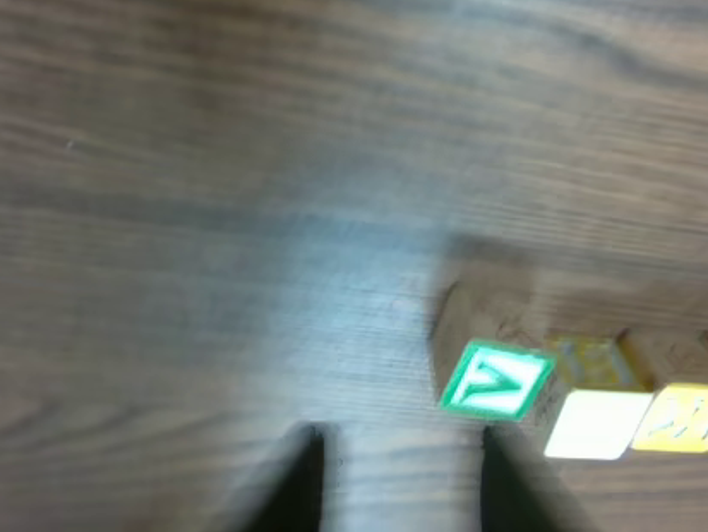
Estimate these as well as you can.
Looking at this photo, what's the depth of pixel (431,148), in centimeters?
16.4 cm.

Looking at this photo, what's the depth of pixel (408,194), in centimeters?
17.2 cm.

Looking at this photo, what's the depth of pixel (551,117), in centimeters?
15.8 cm.

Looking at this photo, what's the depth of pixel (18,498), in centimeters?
25.2 cm.

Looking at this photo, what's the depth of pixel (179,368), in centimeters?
21.1 cm.

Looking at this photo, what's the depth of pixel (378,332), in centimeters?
20.1 cm.

